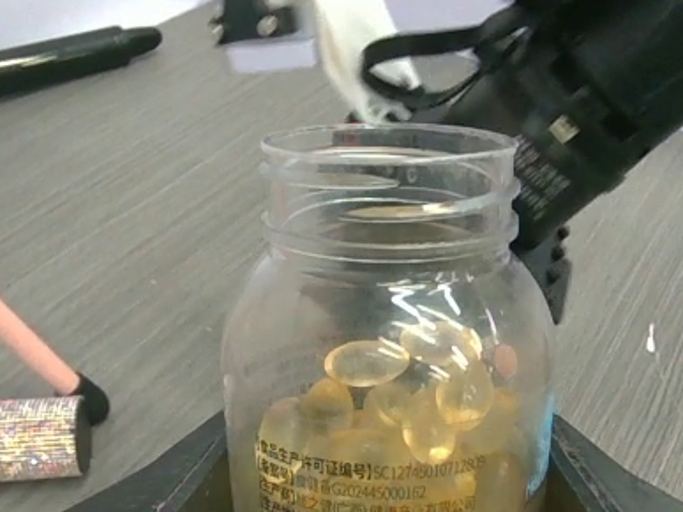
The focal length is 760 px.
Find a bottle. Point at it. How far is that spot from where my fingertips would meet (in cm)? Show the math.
Where the fingertips would meet: pixel (383, 427), depth: about 14.9 cm
Bottle: pixel (387, 331), depth: about 9.3 cm
Forward = object depth - fingertip depth = 9.3 - 14.9 = -5.6 cm
Right of the fingertips: about 0.2 cm
Down from the fingertips: about -1.9 cm
Distance = sqrt(forward^2 + right^2 + down^2) = sqrt((-5.6)^2 + 0.2^2 + (-1.9)^2) = 5.9 cm
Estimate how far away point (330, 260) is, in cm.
9.3
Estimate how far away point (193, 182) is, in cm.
56.0
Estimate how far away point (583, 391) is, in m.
0.45
